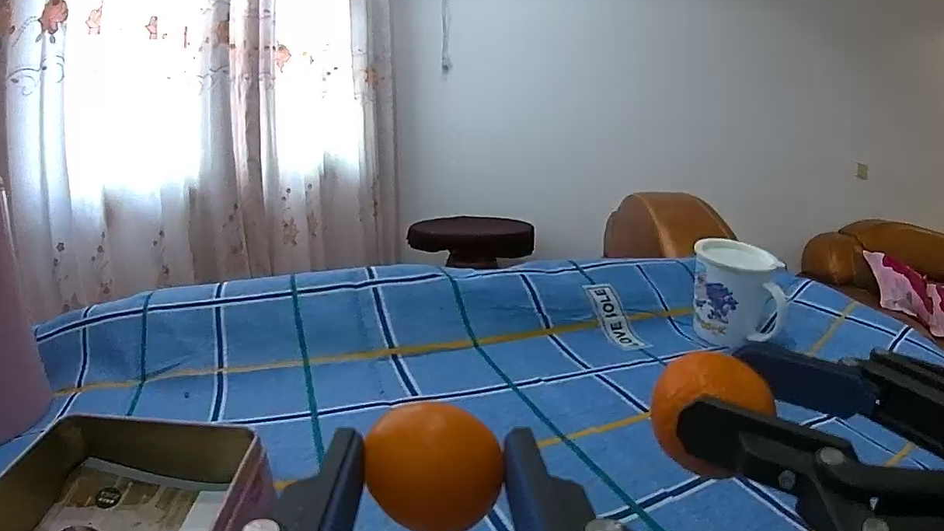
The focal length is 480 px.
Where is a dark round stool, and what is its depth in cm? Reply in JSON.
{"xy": [475, 241], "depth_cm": 212.7}
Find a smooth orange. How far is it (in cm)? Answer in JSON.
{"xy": [431, 462], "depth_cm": 11.2}
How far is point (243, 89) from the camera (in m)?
1.326
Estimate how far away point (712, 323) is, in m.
0.442
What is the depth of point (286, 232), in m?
1.711
